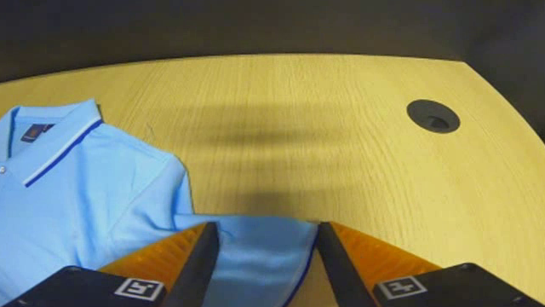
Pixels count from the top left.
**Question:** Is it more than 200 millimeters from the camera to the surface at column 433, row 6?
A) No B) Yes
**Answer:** B

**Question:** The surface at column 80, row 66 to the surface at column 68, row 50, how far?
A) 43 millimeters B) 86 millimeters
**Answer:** A

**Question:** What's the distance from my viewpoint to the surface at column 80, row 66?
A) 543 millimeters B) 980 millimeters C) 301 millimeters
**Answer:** C

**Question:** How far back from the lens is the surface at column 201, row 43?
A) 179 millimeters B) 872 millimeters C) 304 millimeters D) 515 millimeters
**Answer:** C

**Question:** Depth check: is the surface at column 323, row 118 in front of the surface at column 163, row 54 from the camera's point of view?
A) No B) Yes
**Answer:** B

